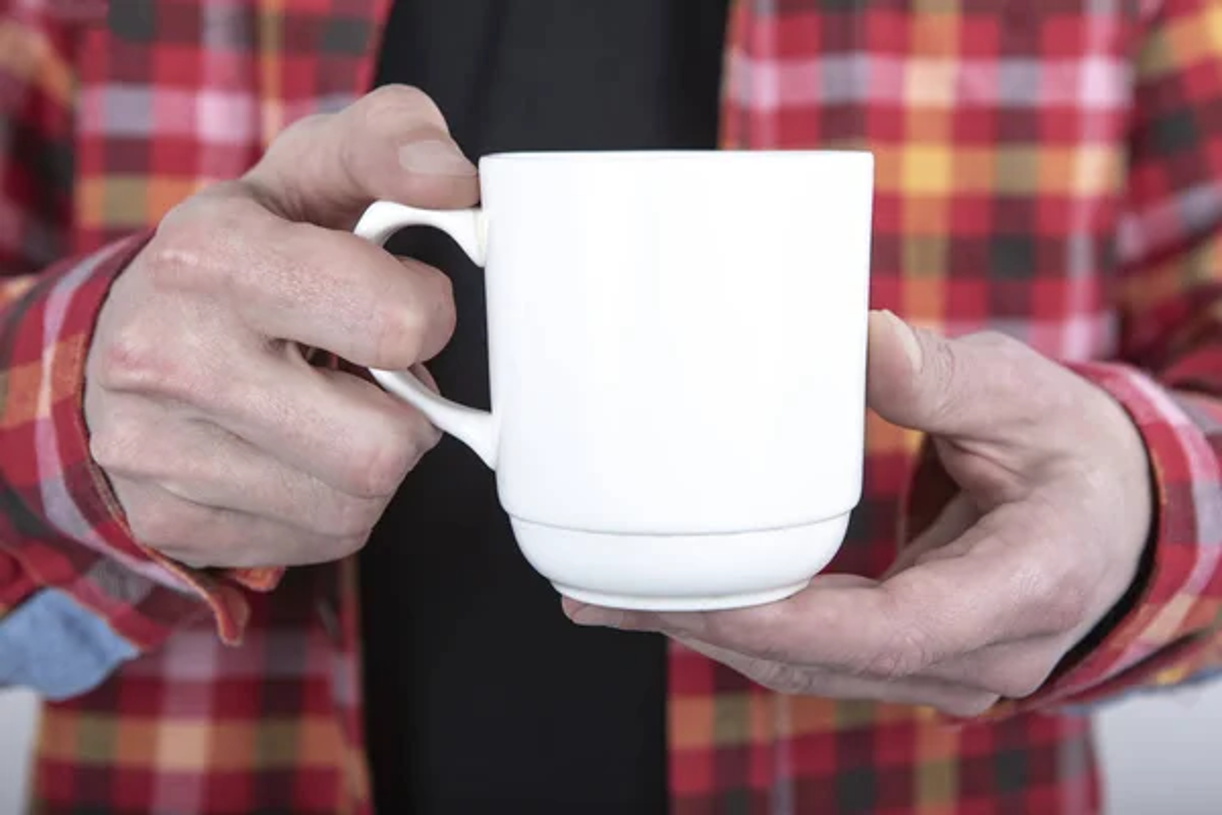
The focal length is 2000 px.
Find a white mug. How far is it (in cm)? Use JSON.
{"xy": [667, 363], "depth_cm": 40.8}
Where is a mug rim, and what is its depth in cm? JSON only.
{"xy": [675, 157], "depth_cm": 39.8}
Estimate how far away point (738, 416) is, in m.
0.414
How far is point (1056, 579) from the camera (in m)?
0.487
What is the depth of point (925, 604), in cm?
47.3
